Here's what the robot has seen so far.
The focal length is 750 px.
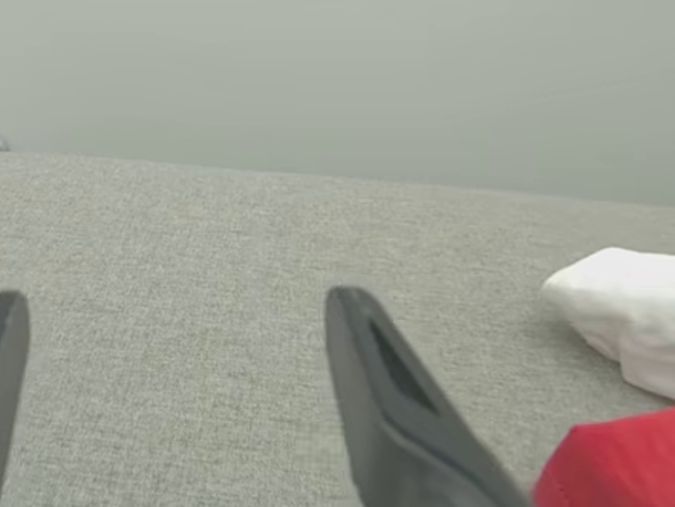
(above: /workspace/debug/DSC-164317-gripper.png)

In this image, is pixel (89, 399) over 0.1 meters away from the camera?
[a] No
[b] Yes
b
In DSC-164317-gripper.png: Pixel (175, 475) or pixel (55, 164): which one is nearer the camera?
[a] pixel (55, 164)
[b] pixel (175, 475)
b
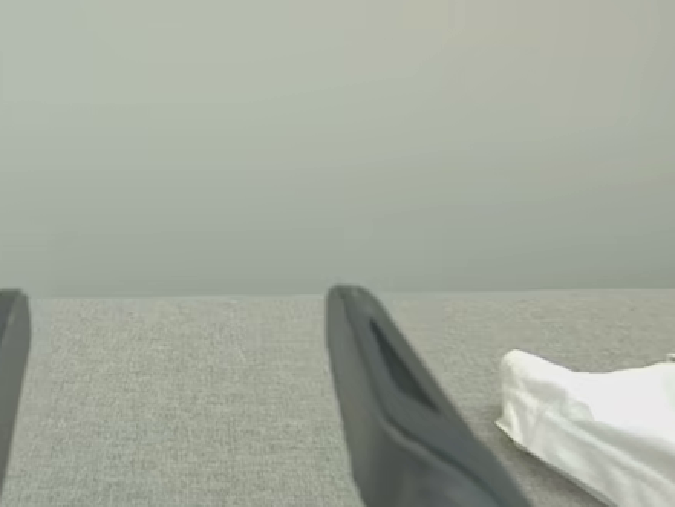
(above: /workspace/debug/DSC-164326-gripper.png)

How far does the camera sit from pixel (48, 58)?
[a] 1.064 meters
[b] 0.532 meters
b
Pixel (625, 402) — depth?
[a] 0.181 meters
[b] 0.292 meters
b
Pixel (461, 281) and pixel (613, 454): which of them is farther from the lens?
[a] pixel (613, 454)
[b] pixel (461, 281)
b
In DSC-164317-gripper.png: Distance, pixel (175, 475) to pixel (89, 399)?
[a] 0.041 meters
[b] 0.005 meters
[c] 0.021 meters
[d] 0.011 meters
a
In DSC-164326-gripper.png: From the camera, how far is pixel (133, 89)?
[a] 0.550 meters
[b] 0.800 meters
a
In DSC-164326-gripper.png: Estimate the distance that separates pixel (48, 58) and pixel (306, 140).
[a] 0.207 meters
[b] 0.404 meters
a
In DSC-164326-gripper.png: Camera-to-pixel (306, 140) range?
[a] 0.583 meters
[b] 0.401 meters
a
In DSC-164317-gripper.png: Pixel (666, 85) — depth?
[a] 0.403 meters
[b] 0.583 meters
b
